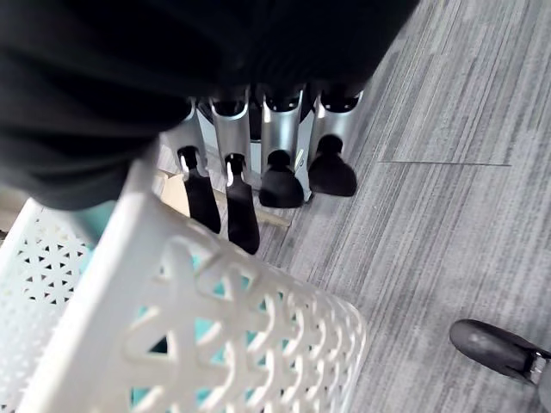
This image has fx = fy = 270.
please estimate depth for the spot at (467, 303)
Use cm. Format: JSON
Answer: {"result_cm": 47.9}
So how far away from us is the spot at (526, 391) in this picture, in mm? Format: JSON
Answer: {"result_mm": 399}
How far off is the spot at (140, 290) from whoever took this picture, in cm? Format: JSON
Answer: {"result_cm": 6.7}
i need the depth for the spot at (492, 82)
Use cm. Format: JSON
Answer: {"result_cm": 58.6}
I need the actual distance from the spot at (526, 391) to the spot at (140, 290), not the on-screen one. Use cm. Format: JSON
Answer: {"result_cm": 58.8}
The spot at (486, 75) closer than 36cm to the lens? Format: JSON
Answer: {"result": false}
